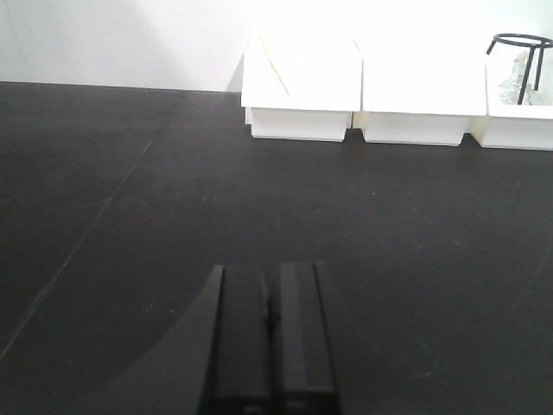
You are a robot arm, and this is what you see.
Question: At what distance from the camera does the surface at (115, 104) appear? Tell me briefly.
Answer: That's 710 millimetres.

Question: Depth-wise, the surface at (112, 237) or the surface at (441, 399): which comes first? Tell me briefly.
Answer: The surface at (441, 399) is the nearer one.

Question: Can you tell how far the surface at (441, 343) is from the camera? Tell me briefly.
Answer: Depth: 303 millimetres.

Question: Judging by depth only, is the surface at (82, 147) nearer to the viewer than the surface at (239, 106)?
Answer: Yes.

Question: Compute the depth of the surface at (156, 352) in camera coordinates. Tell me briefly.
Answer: About 77 millimetres.

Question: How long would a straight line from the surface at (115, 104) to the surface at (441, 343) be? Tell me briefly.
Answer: Just about 607 millimetres.

